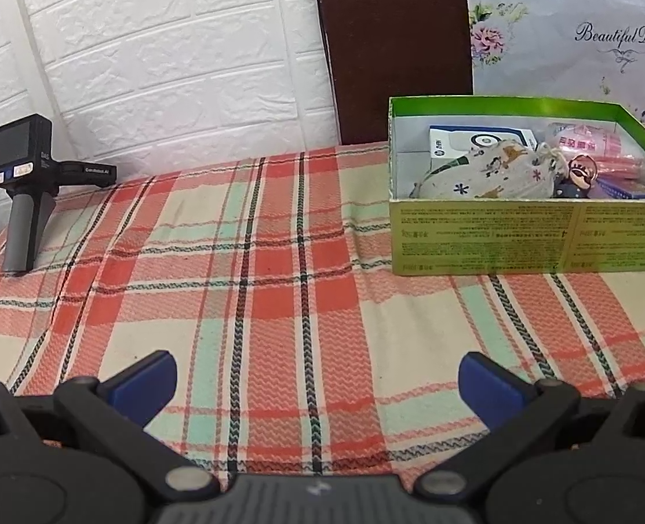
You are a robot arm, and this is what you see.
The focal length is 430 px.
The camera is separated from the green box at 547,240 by 280 mm.
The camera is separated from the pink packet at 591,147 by 343 mm.
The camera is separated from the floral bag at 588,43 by 431 mm.
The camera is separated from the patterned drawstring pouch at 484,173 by 317 mm.
